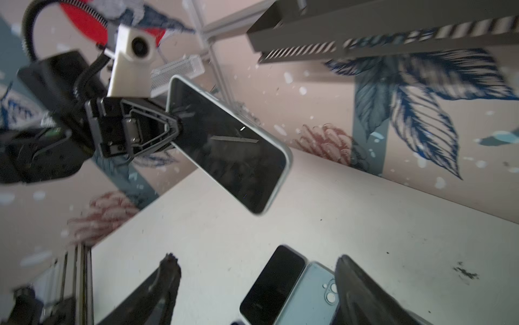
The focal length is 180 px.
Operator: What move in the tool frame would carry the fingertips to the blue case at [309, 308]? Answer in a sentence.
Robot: You'd move 9.4 centimetres to the right, 28.7 centimetres down and 11.9 centimetres forward.
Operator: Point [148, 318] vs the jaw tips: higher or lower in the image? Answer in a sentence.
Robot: In the image, point [148, 318] appears lower than the jaw tips.
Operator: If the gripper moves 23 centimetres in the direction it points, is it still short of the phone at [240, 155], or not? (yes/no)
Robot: No
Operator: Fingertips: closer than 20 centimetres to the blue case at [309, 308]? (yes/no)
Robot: No
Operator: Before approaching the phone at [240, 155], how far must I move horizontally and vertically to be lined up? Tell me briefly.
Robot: Shift it 1.5 centimetres to the left and 1.4 centimetres up.
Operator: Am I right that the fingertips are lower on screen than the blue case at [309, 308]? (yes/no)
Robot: No.
